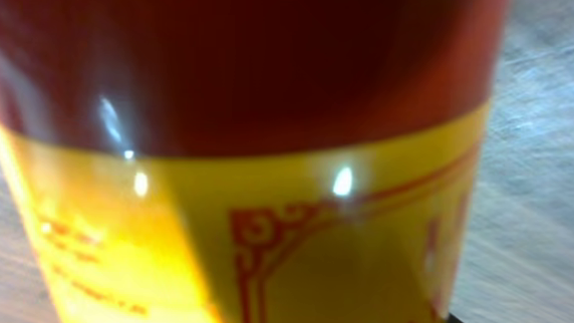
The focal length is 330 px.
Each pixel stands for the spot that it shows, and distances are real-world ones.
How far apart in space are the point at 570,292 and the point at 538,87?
0.076 meters

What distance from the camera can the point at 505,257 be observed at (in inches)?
3.65

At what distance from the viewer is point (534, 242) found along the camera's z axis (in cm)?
8.9

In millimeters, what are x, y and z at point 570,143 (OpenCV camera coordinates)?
(60, -4, 70)

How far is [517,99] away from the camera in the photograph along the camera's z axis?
2.55 inches

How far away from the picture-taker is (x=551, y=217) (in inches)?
3.26

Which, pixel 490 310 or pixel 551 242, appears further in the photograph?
pixel 490 310

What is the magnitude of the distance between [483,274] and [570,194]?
0.033 m

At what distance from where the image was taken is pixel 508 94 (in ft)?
0.211

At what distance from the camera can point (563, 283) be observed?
9.9 cm

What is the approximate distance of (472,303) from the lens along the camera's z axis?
0.350 feet

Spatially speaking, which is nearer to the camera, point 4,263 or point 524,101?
point 524,101

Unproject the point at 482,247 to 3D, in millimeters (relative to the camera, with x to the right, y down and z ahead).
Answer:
(54, 24, 90)

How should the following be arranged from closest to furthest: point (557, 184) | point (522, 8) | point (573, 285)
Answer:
point (522, 8)
point (557, 184)
point (573, 285)

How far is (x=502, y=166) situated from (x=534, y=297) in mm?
59

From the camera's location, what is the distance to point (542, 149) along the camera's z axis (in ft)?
0.234

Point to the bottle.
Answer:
(260, 183)

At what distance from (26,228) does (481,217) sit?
12.7 centimetres
